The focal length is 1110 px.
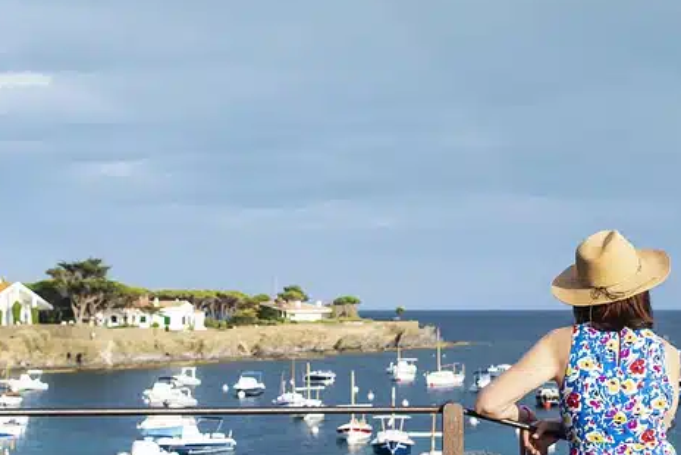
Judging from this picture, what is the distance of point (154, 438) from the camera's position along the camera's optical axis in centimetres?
5604

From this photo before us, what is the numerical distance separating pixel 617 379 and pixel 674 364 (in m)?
0.17

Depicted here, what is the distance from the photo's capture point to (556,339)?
280cm

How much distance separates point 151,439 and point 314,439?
922 centimetres

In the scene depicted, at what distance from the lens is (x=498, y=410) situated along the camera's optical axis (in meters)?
2.75

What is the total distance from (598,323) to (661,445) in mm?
342

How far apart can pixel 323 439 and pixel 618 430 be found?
57992 millimetres

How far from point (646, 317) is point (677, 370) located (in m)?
0.16

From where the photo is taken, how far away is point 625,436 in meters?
2.72

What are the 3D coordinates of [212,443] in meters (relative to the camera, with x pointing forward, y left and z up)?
(55.37, 6.28, -10.69)

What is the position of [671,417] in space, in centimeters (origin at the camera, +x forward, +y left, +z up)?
(279, -85, -49)

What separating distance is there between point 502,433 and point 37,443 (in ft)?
84.0

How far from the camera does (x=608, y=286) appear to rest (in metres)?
2.81

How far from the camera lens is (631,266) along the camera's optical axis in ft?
9.22

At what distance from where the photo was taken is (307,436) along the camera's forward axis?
60981mm

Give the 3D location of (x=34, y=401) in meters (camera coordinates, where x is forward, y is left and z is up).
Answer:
(77.47, 20.81, -11.88)

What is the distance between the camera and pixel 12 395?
73.6 meters

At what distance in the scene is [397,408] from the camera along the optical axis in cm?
330
